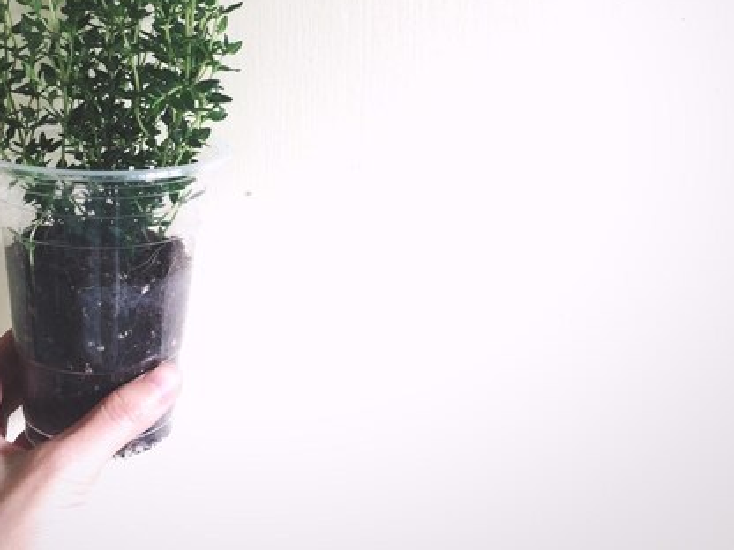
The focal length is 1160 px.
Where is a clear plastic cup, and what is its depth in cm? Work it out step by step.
Location: (94, 281)
Edge pixels: (69, 425), (112, 171)
Size in the image = √((112 - 69)² + (425 - 171)²) = 258 px
True size ≈ 9.8 cm
Depth = focal length · true size / size in the image = 1160 · 9.8 / 258 = 44.1 cm
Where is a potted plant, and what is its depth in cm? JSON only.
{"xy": [96, 124], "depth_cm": 44.0}
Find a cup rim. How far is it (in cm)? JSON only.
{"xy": [103, 175], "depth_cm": 42.3}
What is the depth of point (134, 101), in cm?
43.0
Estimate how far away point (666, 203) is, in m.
0.52
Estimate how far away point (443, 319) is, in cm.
52.1
